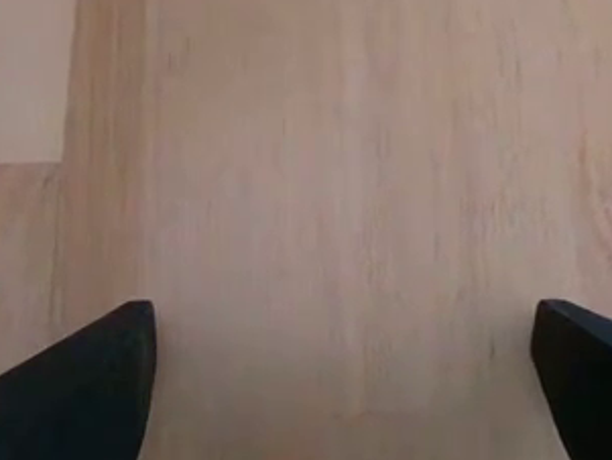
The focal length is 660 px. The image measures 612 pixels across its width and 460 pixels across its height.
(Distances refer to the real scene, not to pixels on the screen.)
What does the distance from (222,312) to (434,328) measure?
36 mm

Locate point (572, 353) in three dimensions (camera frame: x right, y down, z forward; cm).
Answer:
(3.9, 1.8, 9.6)

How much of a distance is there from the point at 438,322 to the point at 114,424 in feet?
0.183

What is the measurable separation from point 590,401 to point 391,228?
0.141 ft

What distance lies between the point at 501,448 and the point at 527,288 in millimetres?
27

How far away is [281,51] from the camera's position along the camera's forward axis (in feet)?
0.419

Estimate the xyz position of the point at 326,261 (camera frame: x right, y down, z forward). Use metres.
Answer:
(0.004, 0.005, 0.116)

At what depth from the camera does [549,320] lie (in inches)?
4.11

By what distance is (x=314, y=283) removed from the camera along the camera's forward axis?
11.5 cm

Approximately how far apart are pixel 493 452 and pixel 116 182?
80mm

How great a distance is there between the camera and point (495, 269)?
4.59 inches

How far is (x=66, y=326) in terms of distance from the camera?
11.3 centimetres

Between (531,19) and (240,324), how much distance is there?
3.24 inches

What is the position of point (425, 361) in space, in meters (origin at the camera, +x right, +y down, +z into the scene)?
(0.020, 0.022, 0.112)

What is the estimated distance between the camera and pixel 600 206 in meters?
0.120

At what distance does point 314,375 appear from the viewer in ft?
0.365

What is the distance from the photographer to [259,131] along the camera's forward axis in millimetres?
123

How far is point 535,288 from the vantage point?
0.116 metres
